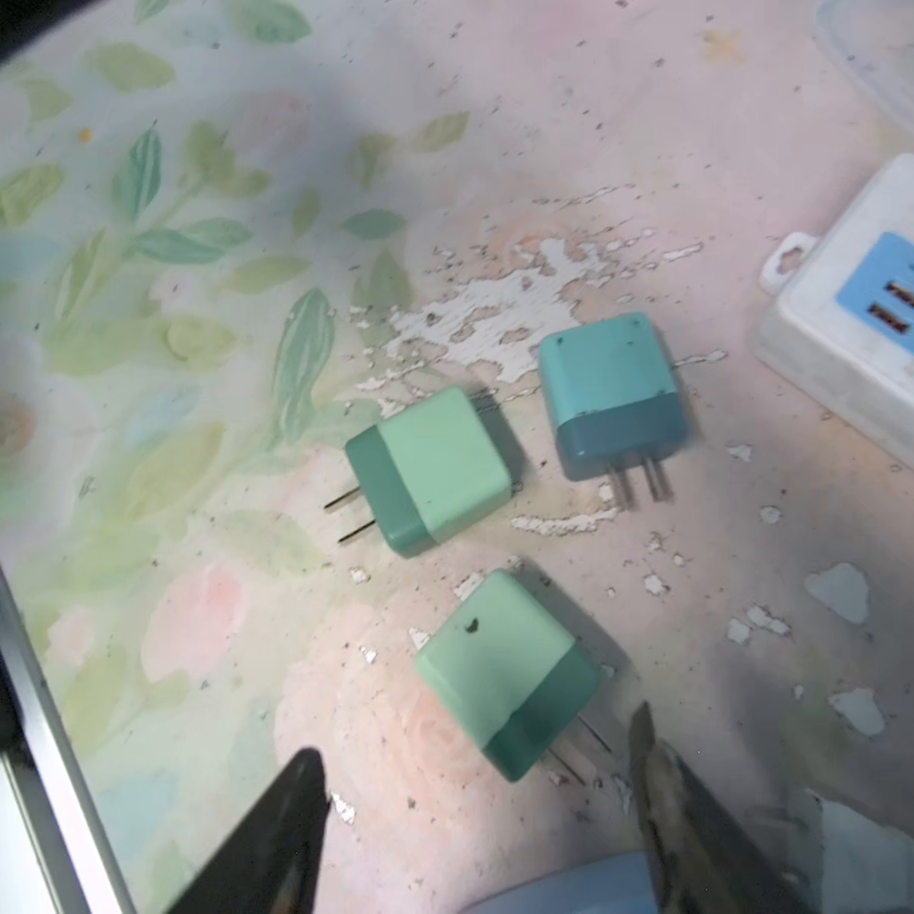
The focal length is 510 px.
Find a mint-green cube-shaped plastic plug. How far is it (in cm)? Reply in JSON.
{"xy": [505, 668], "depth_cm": 15.3}
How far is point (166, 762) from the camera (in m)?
0.180
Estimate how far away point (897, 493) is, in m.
0.184
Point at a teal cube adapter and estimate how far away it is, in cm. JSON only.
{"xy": [434, 477], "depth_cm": 17.0}
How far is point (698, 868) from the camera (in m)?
0.068
